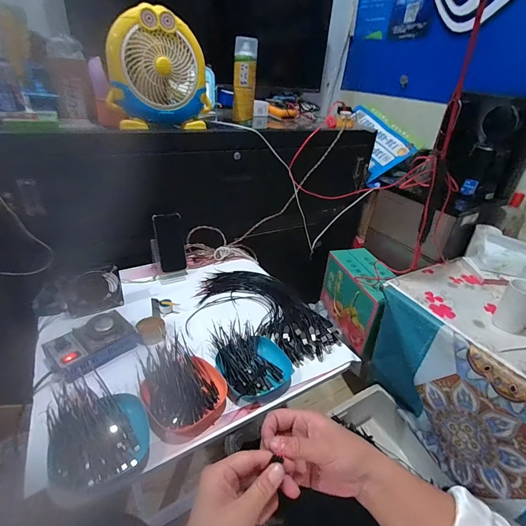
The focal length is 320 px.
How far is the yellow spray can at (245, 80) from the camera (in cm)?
95.3
